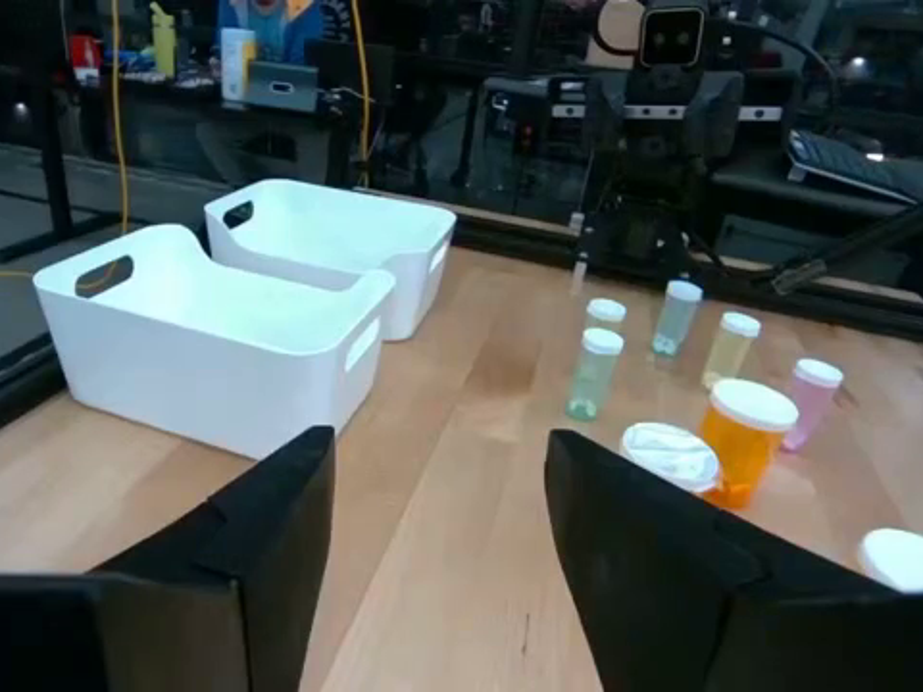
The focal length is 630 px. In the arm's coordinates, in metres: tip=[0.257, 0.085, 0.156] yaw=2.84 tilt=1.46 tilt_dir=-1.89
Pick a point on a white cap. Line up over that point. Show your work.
White cap: at (747, 400)
Going straight down, the gripper lands: below the image
Offset right in the image ≈ 0.203 m
Offset up in the image ≈ 0.210 m
Image right, in the arm's axes = (cos(yaw), sin(yaw)) = (cos(2.84), sin(2.84)) = (-0.955, 0.297)
Image up, in the arm's axes = (-sin(yaw), cos(yaw)) = (-0.297, -0.955)
Move = offset right · image right + offset up · image up = 0.203 · (-0.955, 0.297) + 0.210 · (-0.297, -0.955) = (-0.256, -0.140) m
New position = tip + move = (0.257, 0.085) + (-0.256, -0.140) = (0.001, -0.055) m
Length of the move = √((-0.256)² + (-0.140)²) = 0.292 m
Lined up before the move (within 0.02 m)? 0.292 ≥ 0.02, so no
